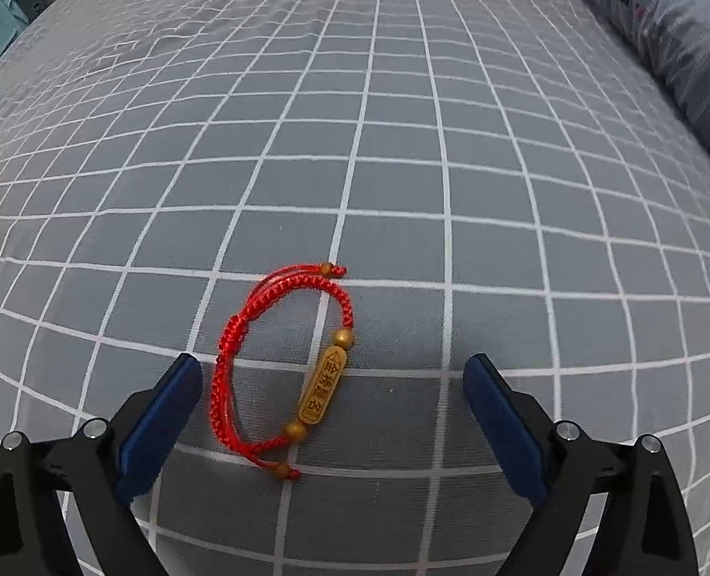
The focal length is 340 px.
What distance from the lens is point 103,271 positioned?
0.453 ft

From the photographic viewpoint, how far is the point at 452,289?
0.138 metres

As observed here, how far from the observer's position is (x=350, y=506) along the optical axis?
10.0 cm

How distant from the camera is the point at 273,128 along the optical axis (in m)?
0.186

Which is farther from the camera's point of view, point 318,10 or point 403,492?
point 318,10

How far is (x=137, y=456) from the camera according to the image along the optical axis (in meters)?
0.062

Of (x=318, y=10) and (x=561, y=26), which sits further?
(x=561, y=26)

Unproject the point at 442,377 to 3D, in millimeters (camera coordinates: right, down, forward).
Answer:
(33, 33, 121)

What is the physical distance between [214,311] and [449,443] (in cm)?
10.5

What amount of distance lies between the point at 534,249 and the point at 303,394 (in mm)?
123

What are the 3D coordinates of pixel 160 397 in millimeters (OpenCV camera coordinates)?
(-54, 32, 81)

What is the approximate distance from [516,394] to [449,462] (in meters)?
0.039

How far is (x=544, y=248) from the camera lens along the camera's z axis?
0.486 ft

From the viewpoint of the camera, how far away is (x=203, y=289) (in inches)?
5.33

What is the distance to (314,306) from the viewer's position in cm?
13.3

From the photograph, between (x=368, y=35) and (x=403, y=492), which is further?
(x=368, y=35)

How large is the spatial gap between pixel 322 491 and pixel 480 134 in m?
0.207
